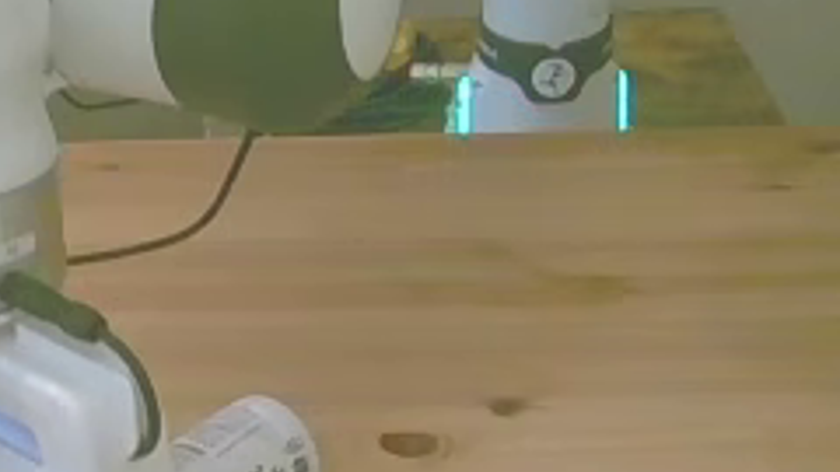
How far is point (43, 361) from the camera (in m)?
0.445
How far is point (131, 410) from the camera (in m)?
0.436
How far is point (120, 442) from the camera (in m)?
0.441
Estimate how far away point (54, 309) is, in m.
0.444
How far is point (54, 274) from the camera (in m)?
0.482
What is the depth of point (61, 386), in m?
0.436
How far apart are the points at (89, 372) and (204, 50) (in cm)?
11.0
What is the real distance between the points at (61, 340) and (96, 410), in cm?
2.6
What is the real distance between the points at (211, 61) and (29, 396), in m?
0.123
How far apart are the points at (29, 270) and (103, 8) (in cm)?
9.2
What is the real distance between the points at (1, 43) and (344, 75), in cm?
11.2
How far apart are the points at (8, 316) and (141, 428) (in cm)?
6.0
